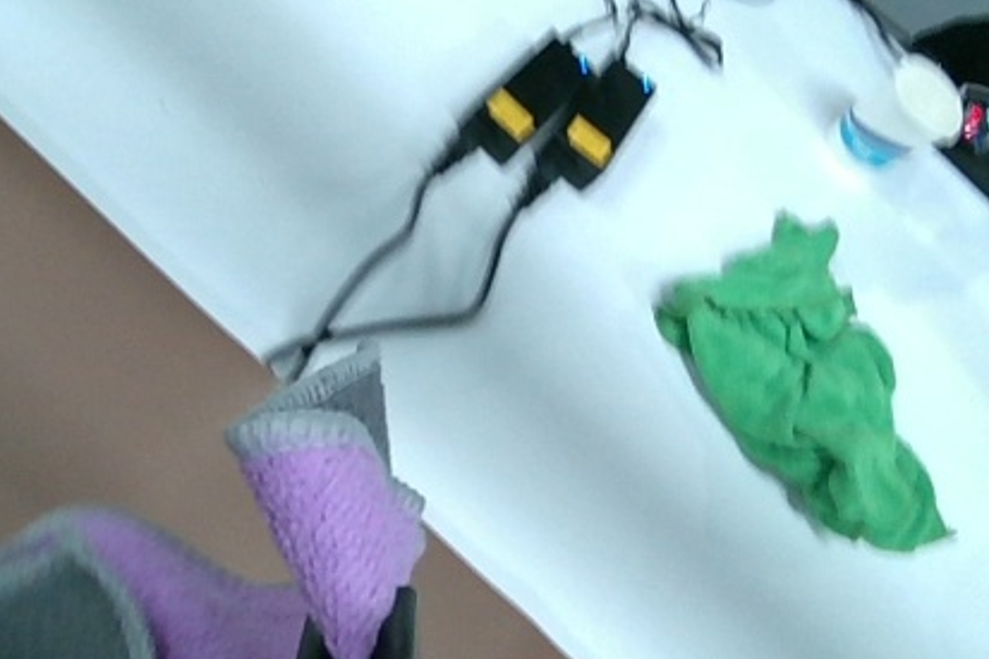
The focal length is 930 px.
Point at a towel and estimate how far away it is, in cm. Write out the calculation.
Location: (793, 375)
Edges: (738, 257), (857, 537)
Apparent size = √((857 − 738)² + (537 − 257)²) = 304 px
True size ≈ 19.9 cm
Depth = focal length × true size ÷ apparent size = 930 × 19.9 ÷ 304 = 60.9 cm
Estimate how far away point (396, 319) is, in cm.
55.1
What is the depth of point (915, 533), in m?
0.607
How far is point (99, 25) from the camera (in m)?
0.556
